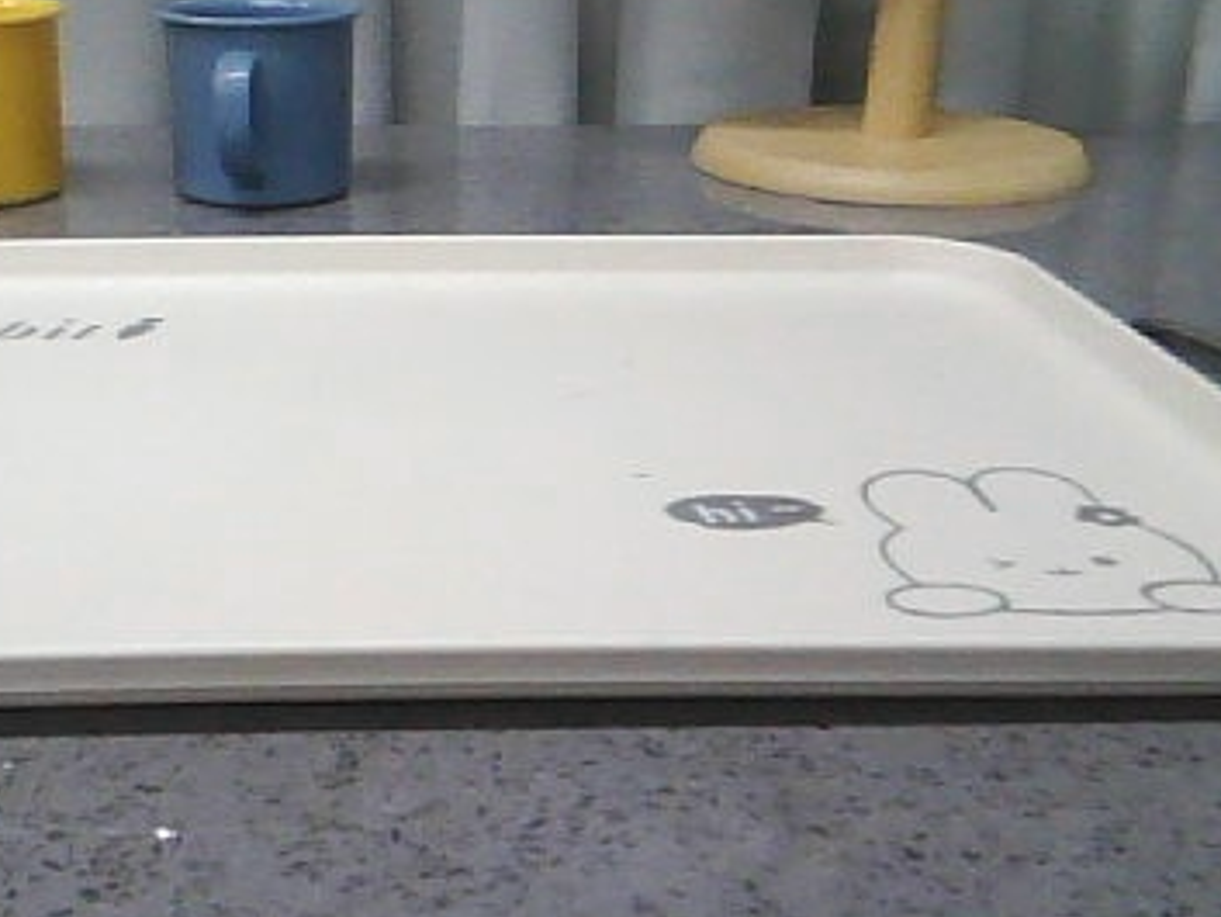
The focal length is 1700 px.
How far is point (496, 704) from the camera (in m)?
0.275
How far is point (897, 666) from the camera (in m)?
0.269
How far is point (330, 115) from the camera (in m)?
0.613
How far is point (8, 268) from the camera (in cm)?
50.3
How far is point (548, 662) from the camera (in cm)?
26.8
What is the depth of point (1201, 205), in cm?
79.0
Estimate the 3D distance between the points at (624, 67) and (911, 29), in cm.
17.1
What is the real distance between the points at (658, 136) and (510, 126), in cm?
7.1
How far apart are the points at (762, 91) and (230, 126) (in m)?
0.298
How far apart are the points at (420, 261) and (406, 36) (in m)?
0.354
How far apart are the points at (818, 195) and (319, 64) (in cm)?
18.9
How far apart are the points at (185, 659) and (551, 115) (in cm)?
56.3
